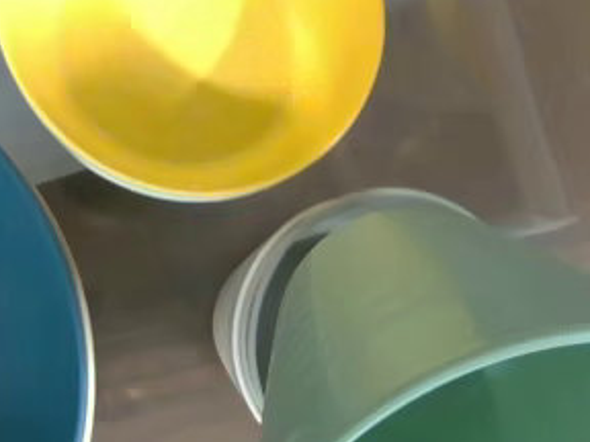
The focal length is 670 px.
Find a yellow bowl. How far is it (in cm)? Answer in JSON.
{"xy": [191, 7], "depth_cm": 24.6}
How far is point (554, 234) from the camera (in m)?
0.316
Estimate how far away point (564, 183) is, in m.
0.318
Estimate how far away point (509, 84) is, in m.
0.312
